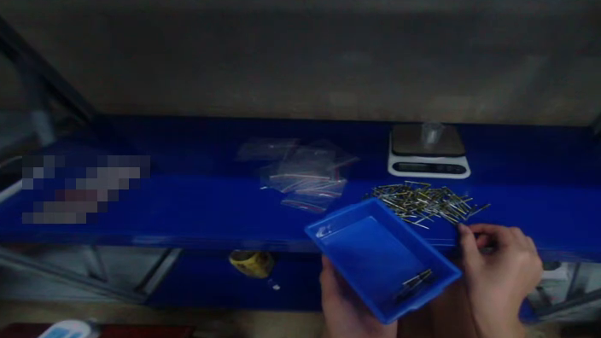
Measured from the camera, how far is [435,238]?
0.31m

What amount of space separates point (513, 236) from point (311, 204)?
0.26m

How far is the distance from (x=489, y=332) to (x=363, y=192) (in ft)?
0.88

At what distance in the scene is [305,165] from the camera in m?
0.47

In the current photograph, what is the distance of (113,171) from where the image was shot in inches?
21.17

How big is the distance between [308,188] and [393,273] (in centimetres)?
20.7

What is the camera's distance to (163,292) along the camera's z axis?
3.550 feet

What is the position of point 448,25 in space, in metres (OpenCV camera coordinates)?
(0.321, -0.419, 0.582)

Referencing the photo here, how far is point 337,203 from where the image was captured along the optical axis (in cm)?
39.0

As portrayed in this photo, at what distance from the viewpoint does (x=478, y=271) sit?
241mm

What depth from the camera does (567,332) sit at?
601mm

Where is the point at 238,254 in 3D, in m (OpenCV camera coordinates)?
(-0.169, 0.323, 0.804)

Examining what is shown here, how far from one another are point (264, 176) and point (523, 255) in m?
0.39

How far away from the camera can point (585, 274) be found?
0.44 m

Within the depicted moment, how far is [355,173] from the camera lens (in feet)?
1.45

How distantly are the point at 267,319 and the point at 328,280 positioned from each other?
3.002 feet

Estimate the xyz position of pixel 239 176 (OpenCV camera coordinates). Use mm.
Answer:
(-143, 28, 747)
